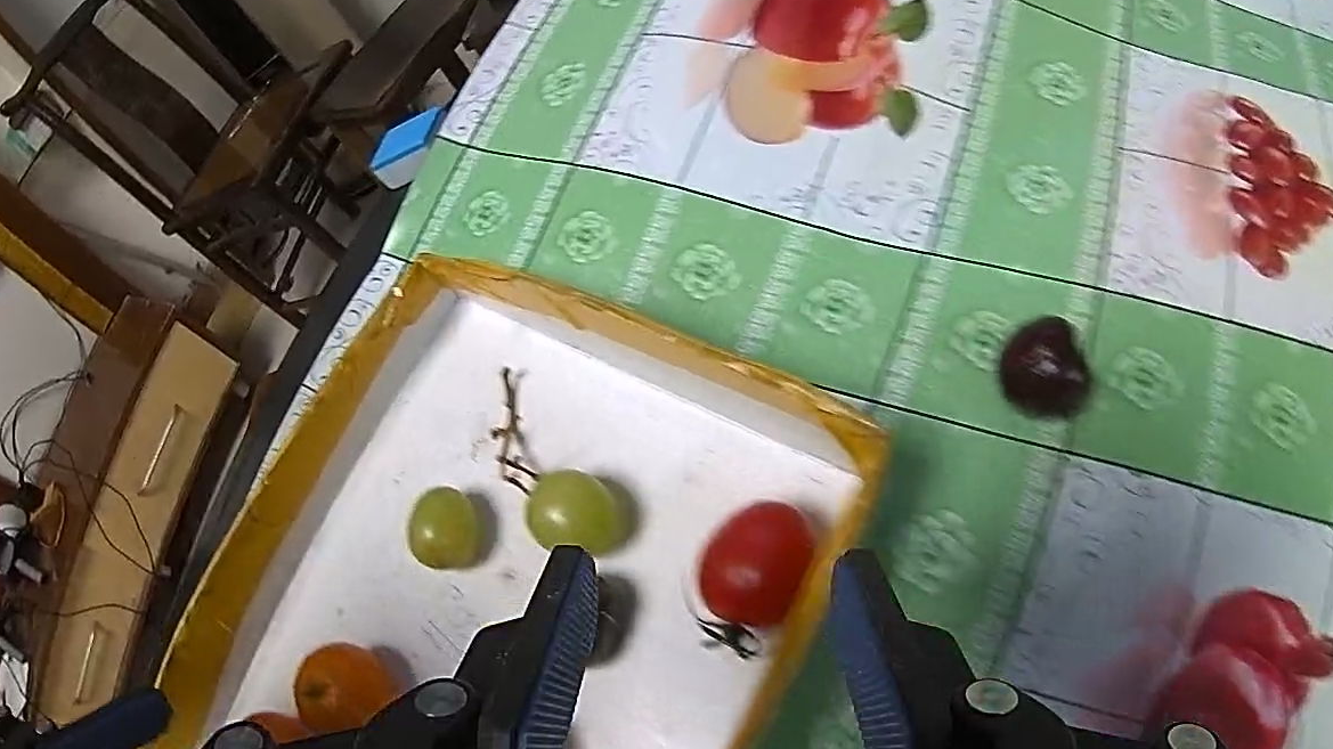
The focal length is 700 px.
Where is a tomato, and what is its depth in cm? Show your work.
Position in the image: (756, 559)
Endpoints: (727, 621), (782, 502)
Size in the image = √((782 - 727)² + (621 - 502)²) = 131 px
Actual size ≈ 3.3 cm
Distance = focal length × actual size / size in the image = 700 × 3.3 / 131 = 17.6 cm
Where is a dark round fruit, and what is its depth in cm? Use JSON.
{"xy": [1047, 379], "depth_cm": 17.7}
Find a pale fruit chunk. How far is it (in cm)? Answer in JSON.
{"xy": [769, 112], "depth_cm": 25.5}
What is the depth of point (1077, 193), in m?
0.220
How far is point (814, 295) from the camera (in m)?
0.235
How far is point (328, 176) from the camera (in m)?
1.518
